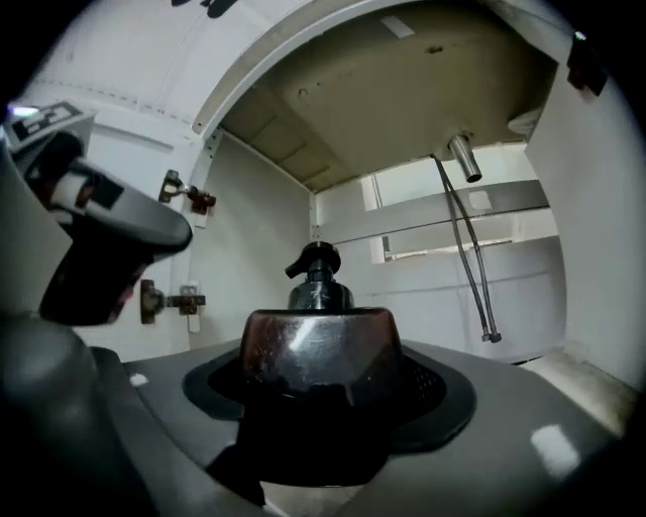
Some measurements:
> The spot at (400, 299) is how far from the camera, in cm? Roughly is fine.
~41 cm
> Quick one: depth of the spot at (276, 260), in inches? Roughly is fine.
~16 in
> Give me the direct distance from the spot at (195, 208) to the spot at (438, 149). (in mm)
~500 mm
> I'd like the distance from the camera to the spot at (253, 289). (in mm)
~325 mm
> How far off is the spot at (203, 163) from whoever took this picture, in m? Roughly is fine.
~0.24 m
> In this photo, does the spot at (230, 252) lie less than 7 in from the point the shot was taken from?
No
